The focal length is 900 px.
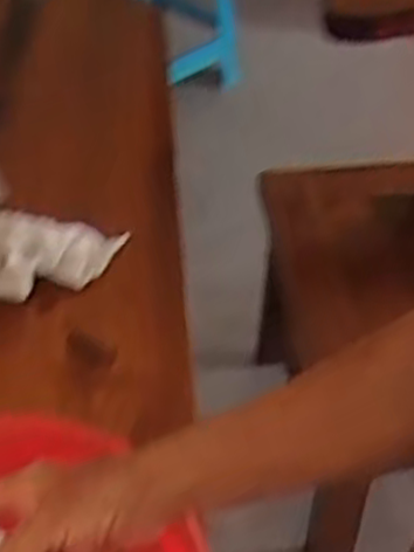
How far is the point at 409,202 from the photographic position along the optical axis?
139.6cm

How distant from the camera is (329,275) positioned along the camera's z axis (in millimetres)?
1358

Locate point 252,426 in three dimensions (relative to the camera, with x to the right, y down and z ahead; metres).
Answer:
(0.024, 0.079, 0.473)

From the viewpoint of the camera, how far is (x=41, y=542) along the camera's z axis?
1.636 ft

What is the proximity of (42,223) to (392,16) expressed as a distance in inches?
26.23

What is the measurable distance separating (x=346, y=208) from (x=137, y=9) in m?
0.431

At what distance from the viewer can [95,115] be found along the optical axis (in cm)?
113.8

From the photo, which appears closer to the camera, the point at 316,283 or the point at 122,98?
the point at 122,98

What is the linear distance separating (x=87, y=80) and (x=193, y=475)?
707mm

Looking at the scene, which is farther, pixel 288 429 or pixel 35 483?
pixel 35 483

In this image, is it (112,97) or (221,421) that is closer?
(221,421)

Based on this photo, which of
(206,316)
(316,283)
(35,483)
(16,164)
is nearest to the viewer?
(35,483)

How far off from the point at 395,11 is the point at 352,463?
0.870 metres

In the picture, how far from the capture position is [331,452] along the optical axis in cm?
45.8

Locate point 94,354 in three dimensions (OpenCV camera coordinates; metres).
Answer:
(-0.086, 0.060, 0.682)

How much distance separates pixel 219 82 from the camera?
2.170 metres

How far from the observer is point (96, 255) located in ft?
2.437

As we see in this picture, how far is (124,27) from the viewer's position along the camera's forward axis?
1.095 meters

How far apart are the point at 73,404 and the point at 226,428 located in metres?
0.199

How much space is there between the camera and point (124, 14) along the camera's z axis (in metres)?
1.092

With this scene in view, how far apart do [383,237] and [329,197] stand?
0.125m

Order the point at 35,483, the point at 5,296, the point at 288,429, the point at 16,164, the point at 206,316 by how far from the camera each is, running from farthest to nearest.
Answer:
1. the point at 206,316
2. the point at 16,164
3. the point at 5,296
4. the point at 35,483
5. the point at 288,429

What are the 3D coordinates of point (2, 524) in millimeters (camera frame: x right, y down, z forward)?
(-122, 149, 531)
